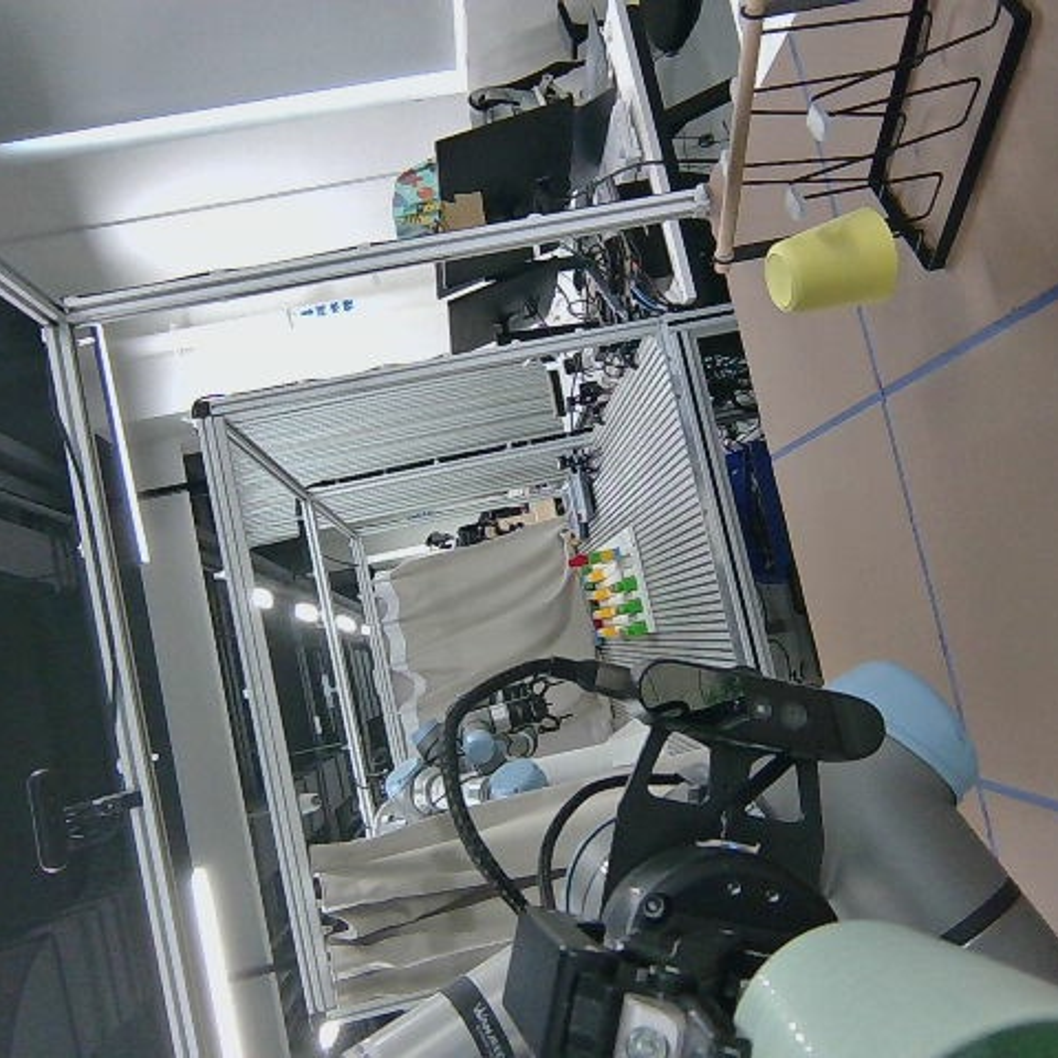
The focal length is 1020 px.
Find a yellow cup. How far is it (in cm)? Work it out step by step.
Position in the image: (840, 263)
Edges: (770, 295), (894, 244)
Span in the image = sqrt((894 - 770)**2 + (295 - 244)**2) = 134 px
True span ~ 10.2 cm
Depth = focal length * true span / span in the image = 1020 * 10.2 / 134 = 77.6 cm
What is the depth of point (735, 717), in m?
0.340
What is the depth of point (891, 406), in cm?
103.3
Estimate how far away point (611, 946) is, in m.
0.279
